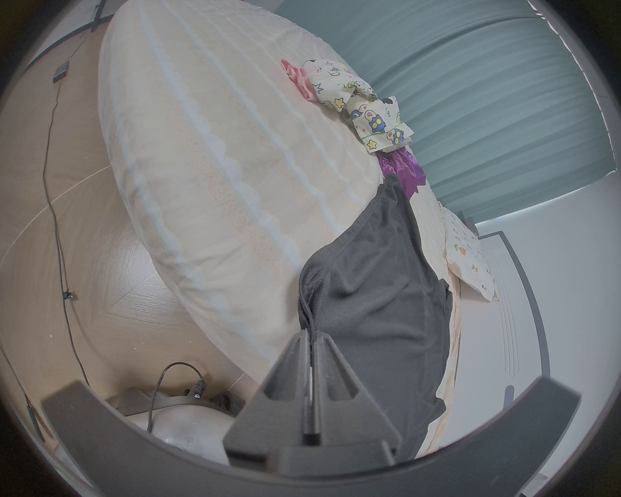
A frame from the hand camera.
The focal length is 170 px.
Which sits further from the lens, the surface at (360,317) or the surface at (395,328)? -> surface at (395,328)
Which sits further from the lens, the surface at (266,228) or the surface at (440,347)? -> surface at (440,347)
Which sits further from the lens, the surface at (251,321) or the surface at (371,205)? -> surface at (371,205)
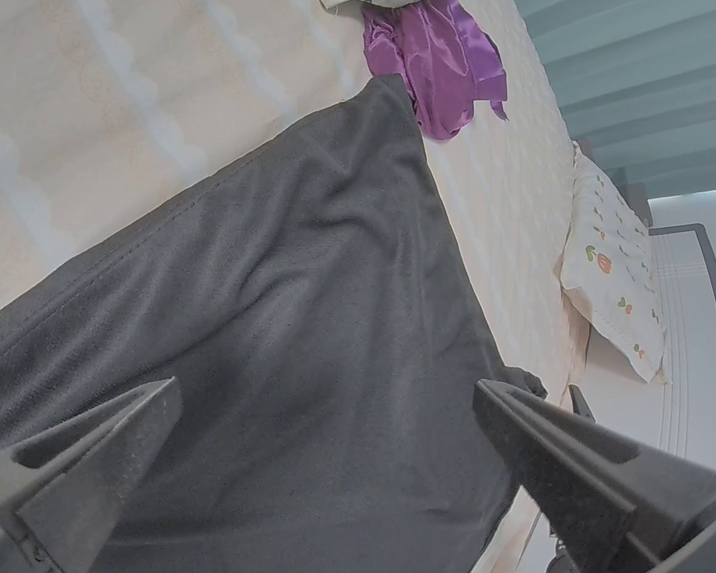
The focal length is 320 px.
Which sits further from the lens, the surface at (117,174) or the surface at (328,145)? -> surface at (328,145)
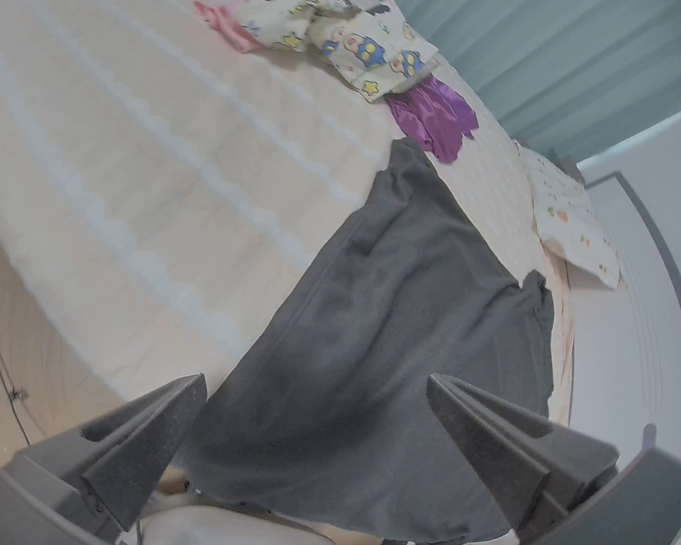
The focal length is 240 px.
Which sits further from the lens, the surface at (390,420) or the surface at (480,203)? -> surface at (480,203)
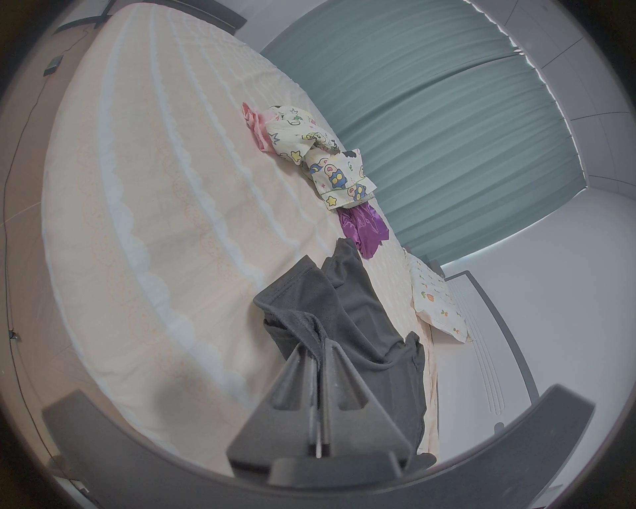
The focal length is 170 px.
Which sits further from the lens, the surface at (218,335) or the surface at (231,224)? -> surface at (231,224)
